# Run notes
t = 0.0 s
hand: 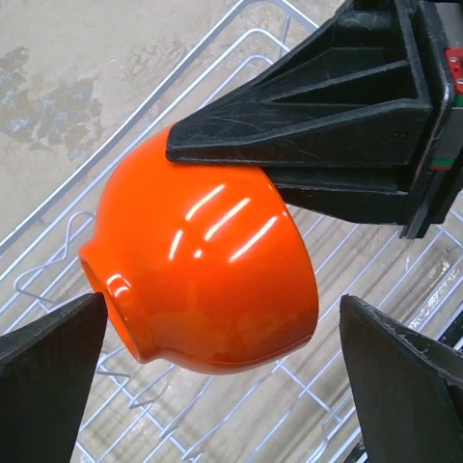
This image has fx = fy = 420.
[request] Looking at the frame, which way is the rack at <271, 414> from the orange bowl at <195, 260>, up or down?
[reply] Down
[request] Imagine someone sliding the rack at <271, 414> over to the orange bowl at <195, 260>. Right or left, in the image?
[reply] Left
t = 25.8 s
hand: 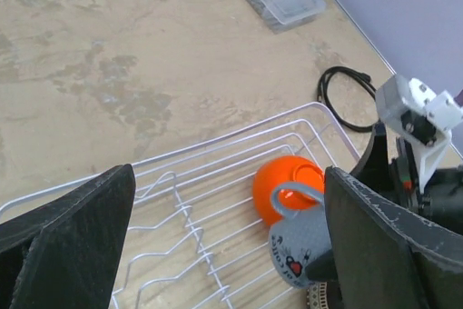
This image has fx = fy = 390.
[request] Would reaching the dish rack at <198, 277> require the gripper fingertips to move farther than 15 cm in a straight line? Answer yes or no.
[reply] Yes
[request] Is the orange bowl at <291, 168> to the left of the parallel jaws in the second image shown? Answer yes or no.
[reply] No
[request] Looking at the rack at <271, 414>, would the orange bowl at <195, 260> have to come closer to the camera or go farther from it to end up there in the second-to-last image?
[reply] Farther
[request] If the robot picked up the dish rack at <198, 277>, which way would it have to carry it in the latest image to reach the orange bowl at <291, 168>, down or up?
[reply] Up
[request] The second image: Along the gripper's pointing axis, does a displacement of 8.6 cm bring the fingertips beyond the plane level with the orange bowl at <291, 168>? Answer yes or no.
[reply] No
